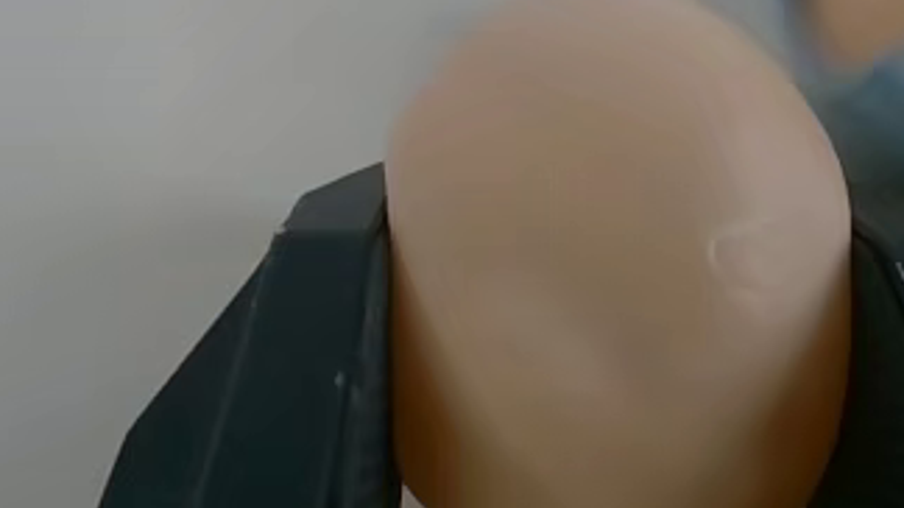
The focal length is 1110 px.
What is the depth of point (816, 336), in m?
0.07
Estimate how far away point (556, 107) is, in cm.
8.0
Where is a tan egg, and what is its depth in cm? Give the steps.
Pixel: (618, 210)
Edge pixels: (393, 307), (848, 292)
Size in the image = sqrt((848 - 393)^2 + (307 - 292)^2) = 455 px
True size: about 3.2 cm
Depth = focal length * true size / size in the image = 1110 * 3.2 / 455 = 7.8 cm
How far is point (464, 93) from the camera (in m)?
0.08
